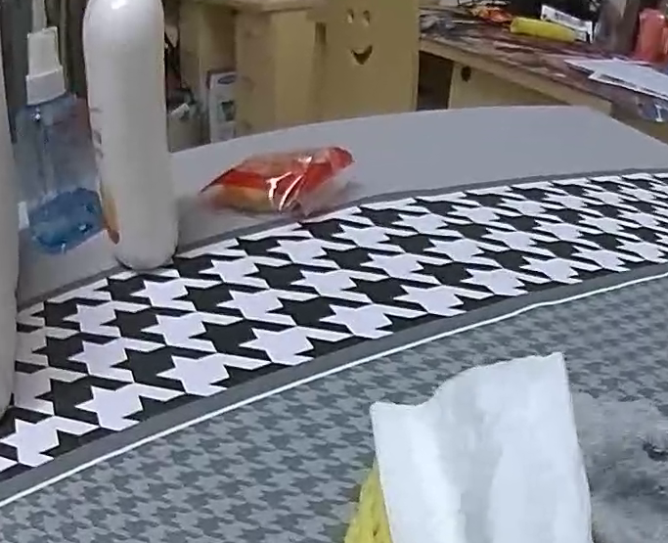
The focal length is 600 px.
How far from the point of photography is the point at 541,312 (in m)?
0.256

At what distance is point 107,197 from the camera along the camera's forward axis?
28.4 cm

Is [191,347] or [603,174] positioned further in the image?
[603,174]

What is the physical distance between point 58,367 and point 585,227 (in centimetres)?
28.8

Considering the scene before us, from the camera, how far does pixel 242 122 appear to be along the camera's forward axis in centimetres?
207.0

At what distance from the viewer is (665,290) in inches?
10.98

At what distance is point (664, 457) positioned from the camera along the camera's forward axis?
14.4 centimetres

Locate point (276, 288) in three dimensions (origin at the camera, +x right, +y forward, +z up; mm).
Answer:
(-26, 279, -7)

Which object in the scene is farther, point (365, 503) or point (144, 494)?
point (144, 494)

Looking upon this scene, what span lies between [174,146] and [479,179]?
218.2 centimetres

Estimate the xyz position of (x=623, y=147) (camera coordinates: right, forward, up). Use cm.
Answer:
(24.2, 48.6, 12.2)

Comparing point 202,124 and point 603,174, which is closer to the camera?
point 603,174

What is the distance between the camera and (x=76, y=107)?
0.311 metres

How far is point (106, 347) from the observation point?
0.249m

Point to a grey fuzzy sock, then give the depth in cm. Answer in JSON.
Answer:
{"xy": [645, 481], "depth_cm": 14.1}

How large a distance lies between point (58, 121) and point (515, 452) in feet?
0.975

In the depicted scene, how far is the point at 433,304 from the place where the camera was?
0.262 m

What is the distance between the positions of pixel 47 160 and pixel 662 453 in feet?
1.081
